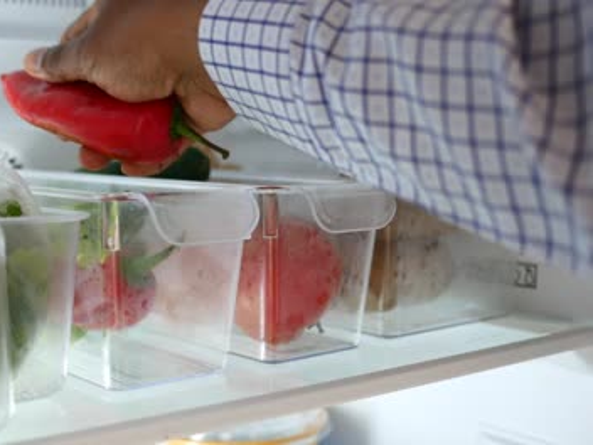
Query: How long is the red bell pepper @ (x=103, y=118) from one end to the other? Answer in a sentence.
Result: The longest visible dimension of the red bell pepper @ (x=103, y=118) is 14.2cm.
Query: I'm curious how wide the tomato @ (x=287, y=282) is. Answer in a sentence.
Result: The real-world width of the tomato @ (x=287, y=282) is close to 7.6cm.
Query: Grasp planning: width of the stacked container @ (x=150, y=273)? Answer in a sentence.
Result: The stacked container @ (x=150, y=273) measures 11.5cm across.
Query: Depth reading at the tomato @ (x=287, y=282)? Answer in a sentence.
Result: The distance from the camera to the tomato @ (x=287, y=282) is 98.7cm.
